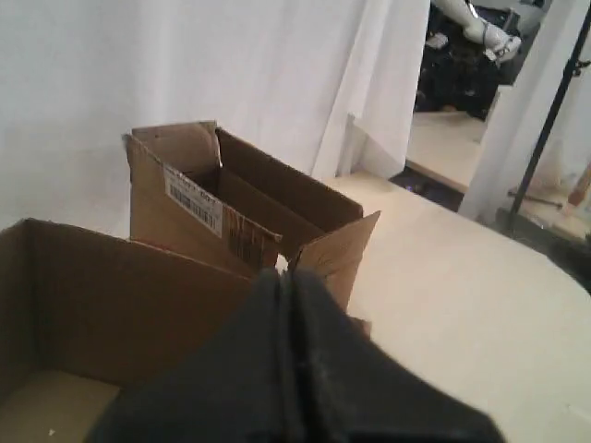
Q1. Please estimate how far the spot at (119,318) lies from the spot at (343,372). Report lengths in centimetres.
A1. Best guess: 37.4 centimeters.

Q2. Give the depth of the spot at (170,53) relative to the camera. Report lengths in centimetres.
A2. Estimated at 63.3 centimeters.

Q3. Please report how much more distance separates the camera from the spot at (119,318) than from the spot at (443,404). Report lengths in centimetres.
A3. 33.8 centimeters, approximately.

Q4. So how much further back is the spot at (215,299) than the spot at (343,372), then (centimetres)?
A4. By about 30.2 centimeters.

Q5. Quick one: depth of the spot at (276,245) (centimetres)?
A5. The depth is 35.4 centimeters.

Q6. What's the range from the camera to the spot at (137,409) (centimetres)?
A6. 5.4 centimeters, roughly.

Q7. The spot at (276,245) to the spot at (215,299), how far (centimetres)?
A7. Estimated: 7.0 centimeters.

